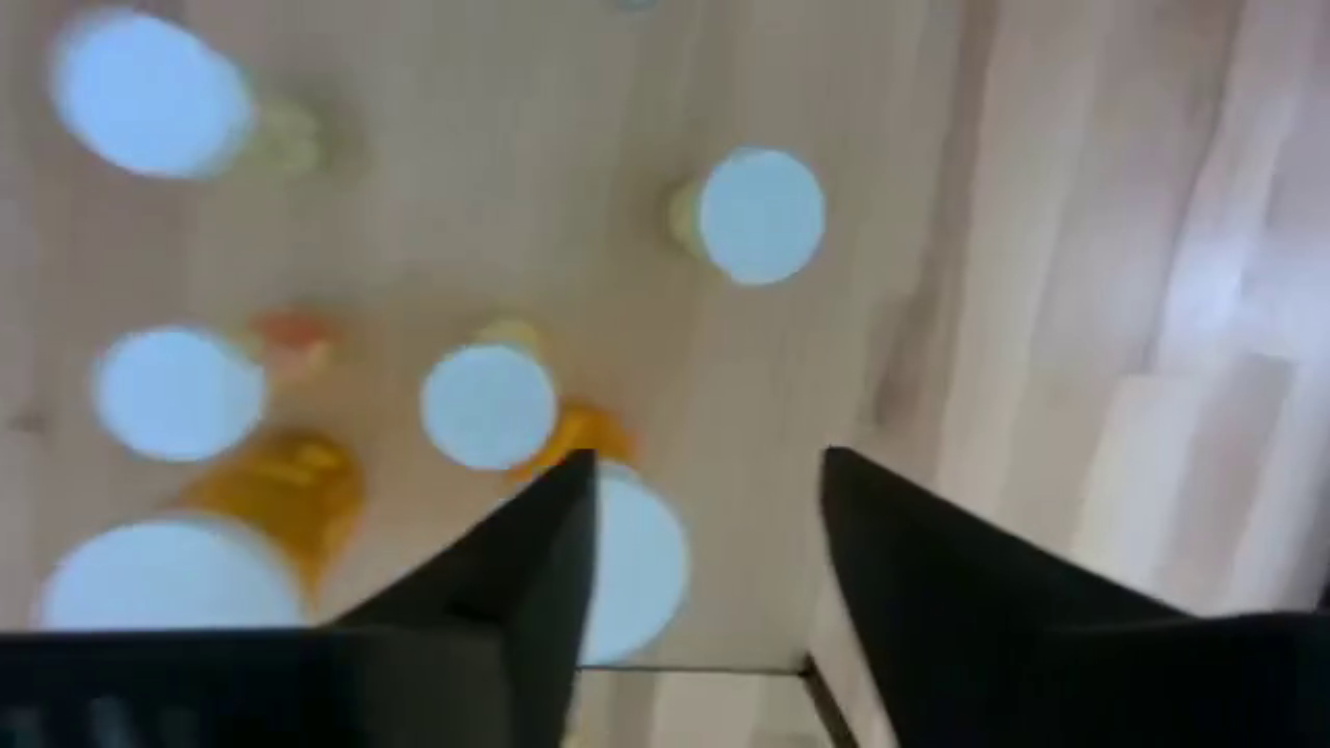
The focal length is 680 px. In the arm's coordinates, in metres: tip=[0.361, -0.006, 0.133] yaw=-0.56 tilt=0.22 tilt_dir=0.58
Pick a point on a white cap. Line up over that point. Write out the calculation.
White cap: pixel (177, 385)
Spot straight below the gripper: (666, 379)
Gap right in the picture ≈ -0.100 m
Gap up in the picture ≈ 0.011 m
Picture right, in the arm's axes = (cos(yaw), sin(yaw)) = (cos(-0.56), sin(-0.56)) = (0.847, -0.531)
Picture up, in the arm's axes = (-sin(yaw), cos(yaw)) = (0.531, 0.847)
Move = gap right · picture right + gap up · picture up = -0.100 · (0.847, -0.531) + 0.011 · (0.531, 0.847) = (-0.079, 0.062) m
Target = tip + move = (0.361, -0.006) + (-0.079, 0.062) = (0.282, 0.056) m
Distance to move = √((-0.079)² + 0.062²) = 0.100 m
Lined up already (within 0.02 m)? 0.100 ≥ 0.02, so no
